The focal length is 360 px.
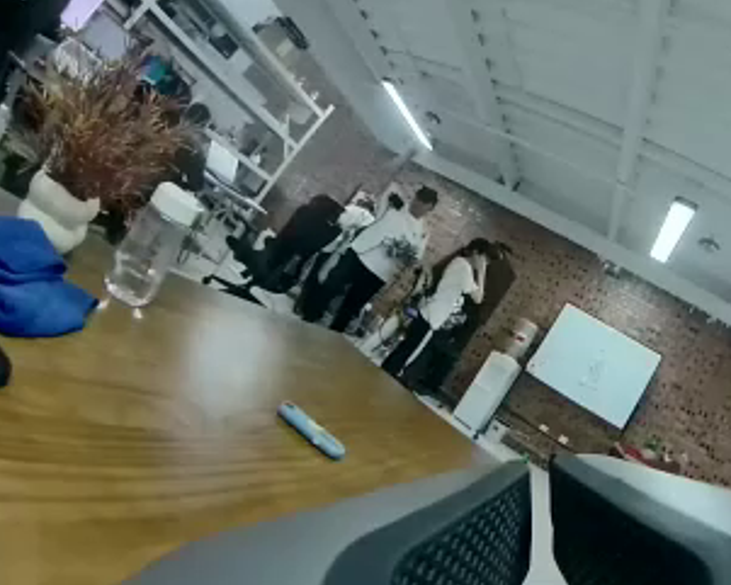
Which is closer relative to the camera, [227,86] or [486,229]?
[227,86]

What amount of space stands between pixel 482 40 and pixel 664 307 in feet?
10.813

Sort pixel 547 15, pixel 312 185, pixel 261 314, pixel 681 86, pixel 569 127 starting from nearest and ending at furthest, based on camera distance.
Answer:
pixel 261 314
pixel 681 86
pixel 547 15
pixel 569 127
pixel 312 185

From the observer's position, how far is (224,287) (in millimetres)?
3090

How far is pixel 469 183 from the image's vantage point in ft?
14.561

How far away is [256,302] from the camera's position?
3.125m

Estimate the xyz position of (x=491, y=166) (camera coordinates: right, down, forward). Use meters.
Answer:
(1.464, -1.591, 4.246)

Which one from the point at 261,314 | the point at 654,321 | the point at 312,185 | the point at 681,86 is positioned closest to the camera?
the point at 261,314

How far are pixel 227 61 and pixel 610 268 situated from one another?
441.2 cm

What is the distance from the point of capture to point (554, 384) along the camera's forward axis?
3.345m

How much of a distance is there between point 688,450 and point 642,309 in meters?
1.644

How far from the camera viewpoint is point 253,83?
354.6 centimetres

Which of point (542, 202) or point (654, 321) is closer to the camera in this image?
point (654, 321)

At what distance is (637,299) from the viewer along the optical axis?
3.202 metres

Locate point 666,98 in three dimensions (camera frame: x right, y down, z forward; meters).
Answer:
(1.814, -1.332, 1.647)

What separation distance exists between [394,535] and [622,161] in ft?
10.567

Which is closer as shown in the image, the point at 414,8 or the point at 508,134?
the point at 414,8

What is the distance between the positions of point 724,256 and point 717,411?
1722 millimetres

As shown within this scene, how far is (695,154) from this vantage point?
180.3 cm

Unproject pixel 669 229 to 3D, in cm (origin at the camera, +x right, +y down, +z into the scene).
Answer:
(231.3, -52.4, 217.4)

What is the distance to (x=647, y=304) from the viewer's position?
123.46 inches

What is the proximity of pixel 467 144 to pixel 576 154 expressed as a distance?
1.668 meters

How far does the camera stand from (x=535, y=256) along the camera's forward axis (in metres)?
3.846
